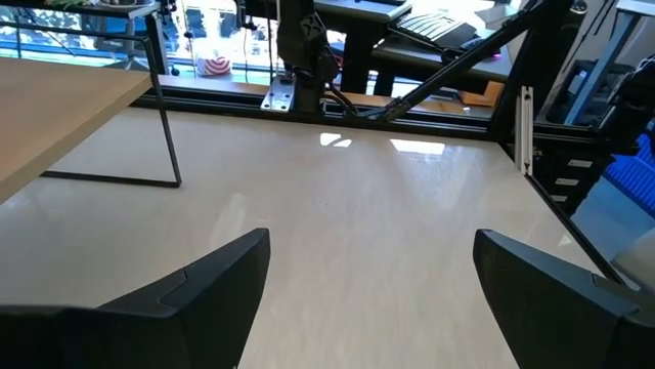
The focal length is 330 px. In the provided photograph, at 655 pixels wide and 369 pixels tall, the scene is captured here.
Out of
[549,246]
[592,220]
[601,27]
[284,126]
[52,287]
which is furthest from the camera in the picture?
[601,27]

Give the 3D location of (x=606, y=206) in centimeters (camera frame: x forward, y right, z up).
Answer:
(200.5, 168.8, -11.4)

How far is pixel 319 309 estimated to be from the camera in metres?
0.30

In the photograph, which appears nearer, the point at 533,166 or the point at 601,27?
the point at 533,166

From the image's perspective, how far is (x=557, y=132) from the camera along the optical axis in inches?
25.65

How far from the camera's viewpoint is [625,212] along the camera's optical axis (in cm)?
196.7

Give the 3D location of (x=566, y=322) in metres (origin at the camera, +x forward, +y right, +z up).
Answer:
(0.066, 0.047, -0.027)

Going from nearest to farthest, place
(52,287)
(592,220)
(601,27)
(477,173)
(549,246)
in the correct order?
(52,287) < (549,246) < (477,173) < (592,220) < (601,27)

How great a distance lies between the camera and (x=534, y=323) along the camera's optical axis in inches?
2.96

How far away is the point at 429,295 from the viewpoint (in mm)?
328

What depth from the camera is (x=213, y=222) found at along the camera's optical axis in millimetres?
375

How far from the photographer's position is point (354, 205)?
42.8 centimetres

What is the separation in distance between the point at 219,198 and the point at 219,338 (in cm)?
35.4

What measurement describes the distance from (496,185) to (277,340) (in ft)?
1.31

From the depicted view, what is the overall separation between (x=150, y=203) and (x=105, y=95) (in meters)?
0.15

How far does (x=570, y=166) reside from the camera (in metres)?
0.65

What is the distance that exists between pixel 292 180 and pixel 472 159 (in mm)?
313

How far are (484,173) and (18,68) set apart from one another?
0.58 meters

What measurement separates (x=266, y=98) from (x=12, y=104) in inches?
15.82

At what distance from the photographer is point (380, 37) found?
823 mm

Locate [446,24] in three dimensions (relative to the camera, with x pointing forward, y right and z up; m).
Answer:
(1.009, 0.356, 0.501)

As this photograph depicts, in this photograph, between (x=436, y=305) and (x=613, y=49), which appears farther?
(x=613, y=49)

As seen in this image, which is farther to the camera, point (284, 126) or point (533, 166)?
point (533, 166)
